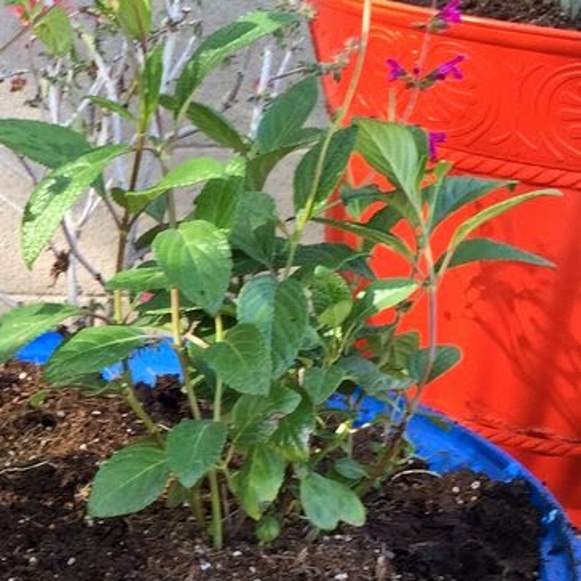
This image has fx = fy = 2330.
Which is further off, the surface at <575, 446> or the surface at <289, 122>?
Answer: The surface at <575, 446>.
At what distance from the camera does the green leaf near <58, 198> appear?
Answer: Approximately 5.0 ft.
what depth is the surface at <479, 519> at
Answer: Approximately 5.8 ft.
Distance from the surface at <479, 519> to the green leaf near <58, 198>?
Answer: Approximately 1.5 ft.
From the camera, how far is the surface at <395, 37>?
Answer: Approximately 6.5 ft.
